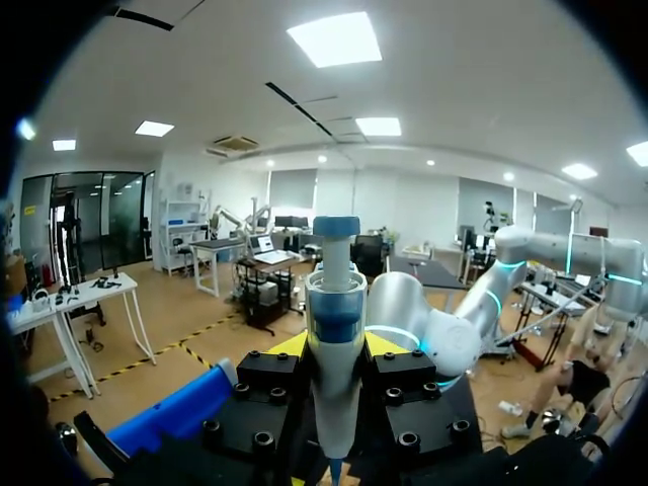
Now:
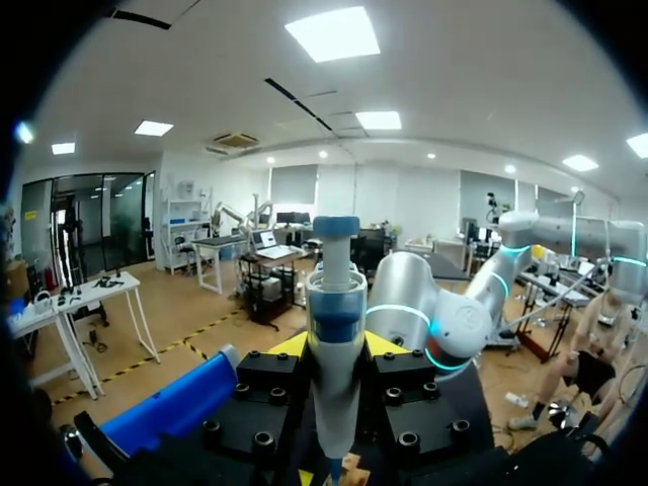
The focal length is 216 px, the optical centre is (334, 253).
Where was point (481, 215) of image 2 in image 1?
[479, 223]
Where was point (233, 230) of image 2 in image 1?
[231, 233]
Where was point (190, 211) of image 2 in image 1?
[189, 212]
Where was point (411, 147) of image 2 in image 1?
[410, 153]
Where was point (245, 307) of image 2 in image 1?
[241, 311]
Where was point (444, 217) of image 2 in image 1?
[442, 224]
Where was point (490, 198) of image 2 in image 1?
[488, 207]
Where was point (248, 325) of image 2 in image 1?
[244, 329]
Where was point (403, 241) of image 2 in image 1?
[400, 248]
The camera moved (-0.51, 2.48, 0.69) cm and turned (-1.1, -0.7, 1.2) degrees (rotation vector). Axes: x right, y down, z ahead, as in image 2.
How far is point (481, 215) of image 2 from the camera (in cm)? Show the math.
Same point in image 1: (479, 223)
Lens distortion: too large to triangulate
Estimated depth ≈ 435.7 cm
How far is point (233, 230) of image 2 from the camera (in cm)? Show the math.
Same point in image 1: (231, 233)
Lens distortion: too large to triangulate
Estimated depth ≈ 344.1 cm
